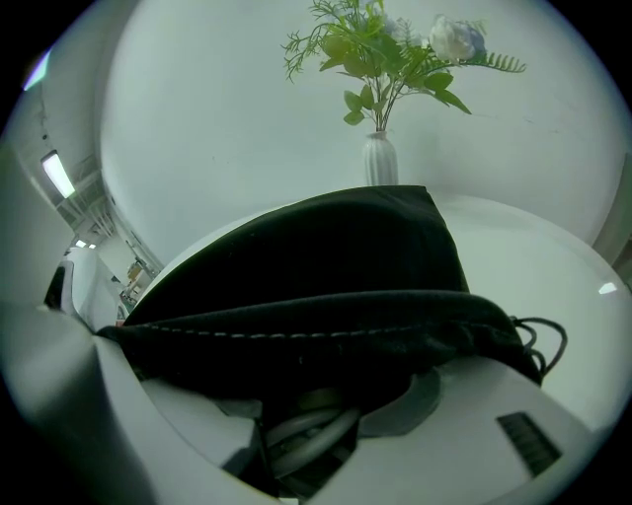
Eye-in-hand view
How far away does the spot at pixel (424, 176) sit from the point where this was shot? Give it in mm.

272 mm

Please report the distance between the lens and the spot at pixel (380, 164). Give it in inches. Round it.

8 in

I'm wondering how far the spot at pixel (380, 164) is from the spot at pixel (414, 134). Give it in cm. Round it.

14 cm

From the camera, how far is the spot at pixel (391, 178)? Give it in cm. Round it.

22 cm

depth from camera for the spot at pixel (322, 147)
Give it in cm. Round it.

30 cm

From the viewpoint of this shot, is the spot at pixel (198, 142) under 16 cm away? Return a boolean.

false

